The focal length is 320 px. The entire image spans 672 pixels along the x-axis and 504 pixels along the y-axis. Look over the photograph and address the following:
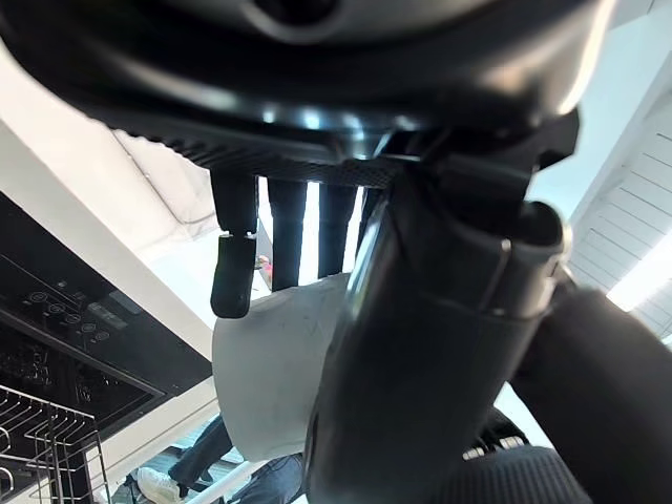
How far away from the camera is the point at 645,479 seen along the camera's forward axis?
0.070m

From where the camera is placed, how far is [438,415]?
66mm

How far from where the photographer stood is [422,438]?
6.8cm

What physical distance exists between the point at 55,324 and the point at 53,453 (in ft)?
0.978

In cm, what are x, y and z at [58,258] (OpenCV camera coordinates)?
(-32.9, -0.4, 36.1)

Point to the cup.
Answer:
(274, 366)

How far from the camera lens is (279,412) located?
4.32 inches

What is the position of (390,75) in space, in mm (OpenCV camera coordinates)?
(6, -27, 46)

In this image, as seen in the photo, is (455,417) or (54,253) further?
(54,253)

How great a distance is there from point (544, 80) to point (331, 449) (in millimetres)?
85

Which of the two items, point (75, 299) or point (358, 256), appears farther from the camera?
point (75, 299)

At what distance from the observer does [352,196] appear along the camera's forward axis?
0.122 meters

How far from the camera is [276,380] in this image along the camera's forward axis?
0.360ft

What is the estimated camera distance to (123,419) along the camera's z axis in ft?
2.187

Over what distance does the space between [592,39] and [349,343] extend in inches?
2.53

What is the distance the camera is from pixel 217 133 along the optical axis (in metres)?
0.057

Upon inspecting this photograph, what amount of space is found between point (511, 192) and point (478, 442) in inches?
3.01

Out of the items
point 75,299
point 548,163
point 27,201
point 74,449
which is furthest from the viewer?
point 74,449
